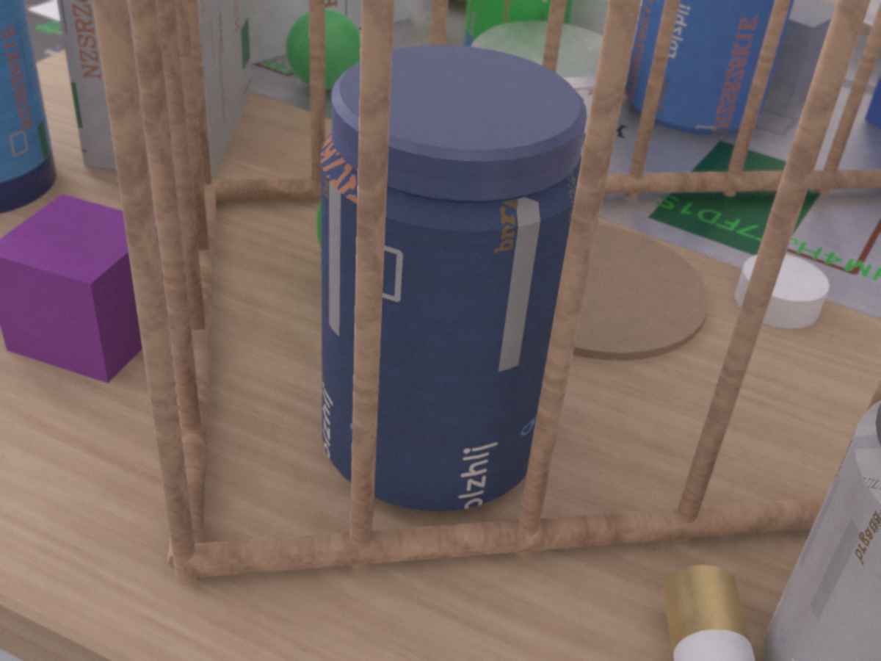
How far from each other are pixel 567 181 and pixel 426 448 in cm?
8.9

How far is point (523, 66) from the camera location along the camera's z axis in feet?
0.93

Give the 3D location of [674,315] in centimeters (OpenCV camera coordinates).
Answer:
(9.5, -0.6, 40.6)

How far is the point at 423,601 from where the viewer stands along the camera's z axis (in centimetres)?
29.2

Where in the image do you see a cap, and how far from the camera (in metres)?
[790, 293], 0.407 metres

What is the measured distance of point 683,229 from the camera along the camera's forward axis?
468 millimetres

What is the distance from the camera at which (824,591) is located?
24.2cm

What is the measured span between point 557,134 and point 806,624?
0.14 metres

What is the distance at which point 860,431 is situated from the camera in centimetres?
23.5

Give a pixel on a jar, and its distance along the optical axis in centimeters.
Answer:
(451,269), 25.6 centimeters

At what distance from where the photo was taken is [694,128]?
21.31 inches

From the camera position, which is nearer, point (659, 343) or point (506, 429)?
point (506, 429)

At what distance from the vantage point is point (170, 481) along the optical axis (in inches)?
10.42

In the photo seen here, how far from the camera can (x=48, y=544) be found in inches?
11.78

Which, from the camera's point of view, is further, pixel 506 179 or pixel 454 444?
pixel 454 444

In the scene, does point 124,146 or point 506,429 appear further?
point 506,429

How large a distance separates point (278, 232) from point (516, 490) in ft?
0.58

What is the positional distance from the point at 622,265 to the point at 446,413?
0.17m

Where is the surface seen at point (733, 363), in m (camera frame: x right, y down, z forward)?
(0.079, 0.009, 0.271)
